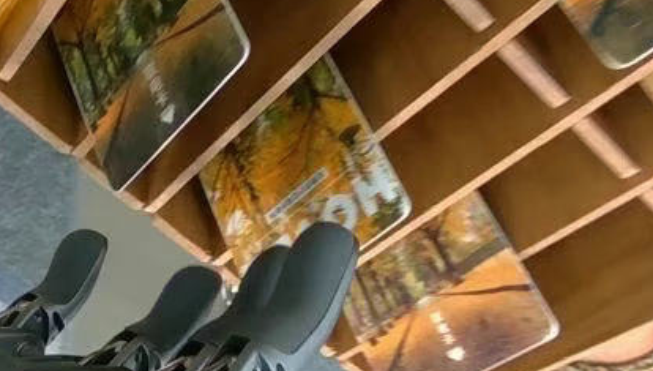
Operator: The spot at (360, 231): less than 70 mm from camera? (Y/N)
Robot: N.
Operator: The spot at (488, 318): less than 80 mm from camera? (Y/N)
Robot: N.
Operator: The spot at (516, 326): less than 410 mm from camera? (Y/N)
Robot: Y.
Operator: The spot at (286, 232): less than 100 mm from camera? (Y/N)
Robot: N.
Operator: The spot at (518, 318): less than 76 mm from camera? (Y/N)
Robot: N.
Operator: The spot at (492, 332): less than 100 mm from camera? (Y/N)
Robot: N.
